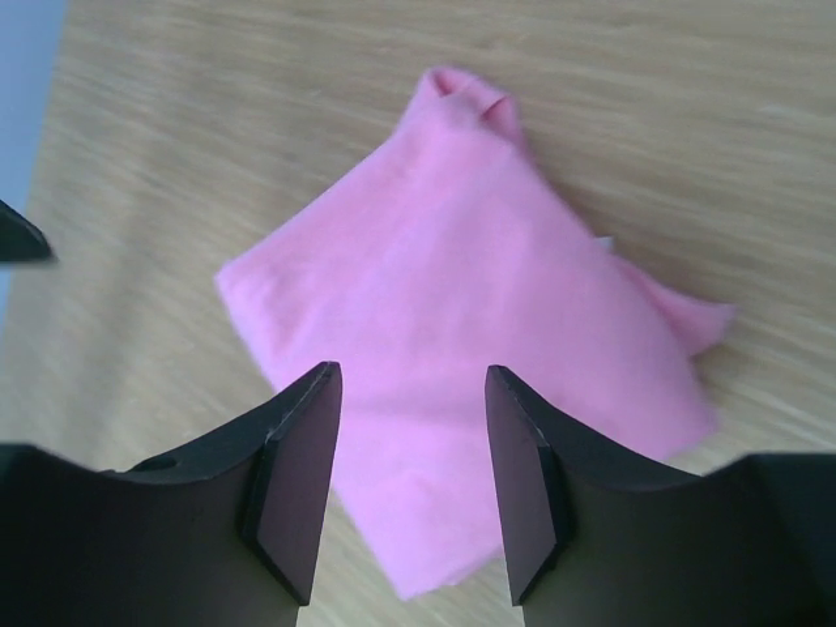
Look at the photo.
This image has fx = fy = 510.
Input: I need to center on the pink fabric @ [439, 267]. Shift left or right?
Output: Right.
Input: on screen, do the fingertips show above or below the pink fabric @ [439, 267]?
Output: Below.
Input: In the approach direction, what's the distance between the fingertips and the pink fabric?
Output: 10.0 cm.
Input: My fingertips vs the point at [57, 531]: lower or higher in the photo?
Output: Higher.
